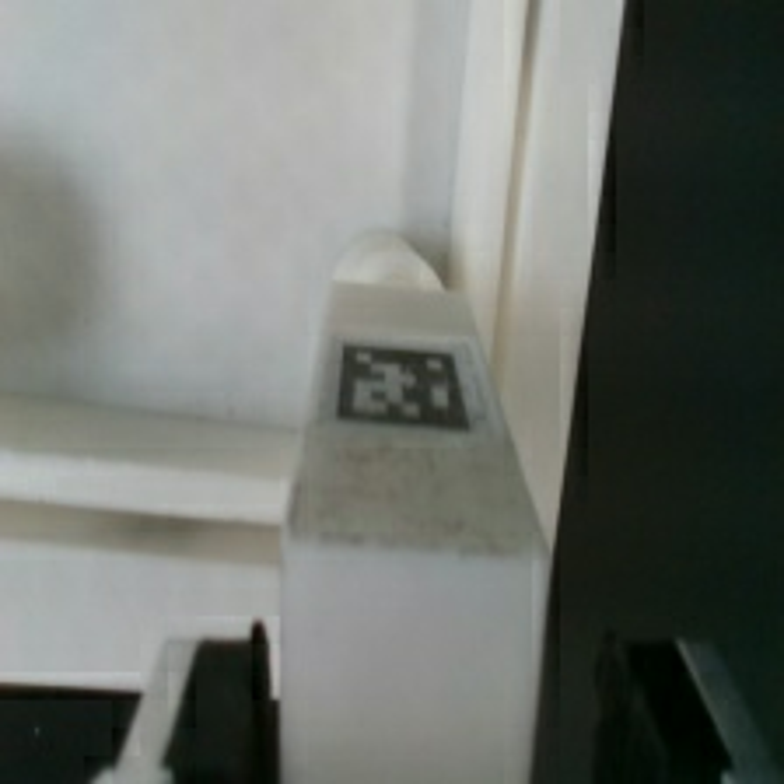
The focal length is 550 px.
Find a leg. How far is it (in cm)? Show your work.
Pixel: (407, 526)
Opposite edges: (288, 510), (533, 510)
Size in pixels = 533 - 288 = 245 px
True size ≈ 3.0 cm
Depth = focal length × true size / size in pixels = 550 × 3.0 / 245 = 6.7 cm
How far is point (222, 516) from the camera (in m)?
0.13
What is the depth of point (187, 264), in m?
0.15
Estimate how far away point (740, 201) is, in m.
0.18
